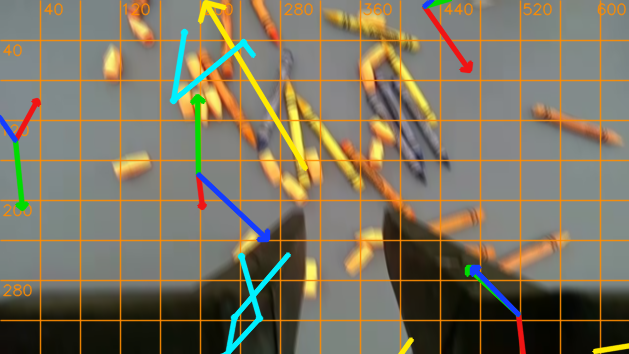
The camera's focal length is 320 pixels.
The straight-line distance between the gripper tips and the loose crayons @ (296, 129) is 166 millimetres.
